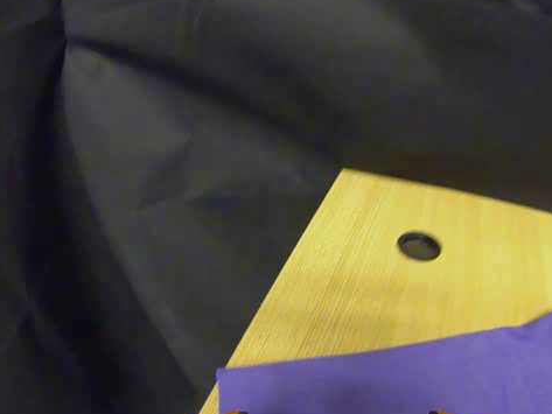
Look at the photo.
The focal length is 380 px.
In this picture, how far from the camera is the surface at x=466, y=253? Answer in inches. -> Around 16.2 inches
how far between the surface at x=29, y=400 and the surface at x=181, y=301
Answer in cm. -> Around 38.1 centimetres
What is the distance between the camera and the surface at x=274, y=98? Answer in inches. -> Around 21.3 inches
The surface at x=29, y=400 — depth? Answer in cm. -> Around 44.0 centimetres
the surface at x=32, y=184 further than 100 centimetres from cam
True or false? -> False
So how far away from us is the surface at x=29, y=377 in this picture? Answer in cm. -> Around 45.9 centimetres
